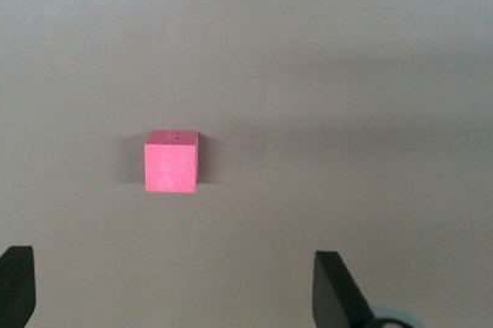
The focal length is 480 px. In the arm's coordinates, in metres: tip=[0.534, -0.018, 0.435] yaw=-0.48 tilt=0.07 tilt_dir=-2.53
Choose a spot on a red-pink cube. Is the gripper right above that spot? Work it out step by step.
Red-pink cube: at (171, 148)
Where the gripper would land: (207, 96)
Gap right in the picture ≈ -0.042 m
Gap up in the picture ≈ -0.052 m
Picture right, in the arm's axes = (cos(yaw), sin(yaw)) = (cos(-0.48), sin(-0.48)) = (0.887, -0.462)
Picture up, in the arm's axes = (-sin(yaw), cos(yaw)) = (0.462, 0.887)
Move = gap right * picture right + gap up * picture up = -0.042 * (0.887, -0.462) + (-0.052) * (0.462, 0.887) = (-0.061, -0.027) m
New position = tip + move = (0.534, -0.018) + (-0.061, -0.027) = (0.473, -0.045) m
Distance to move = sqrt((-0.061)^2 + (-0.027)^2) = 0.067 m
Lined up (within 0.02 m)? 0.067 >= 0.02, so no
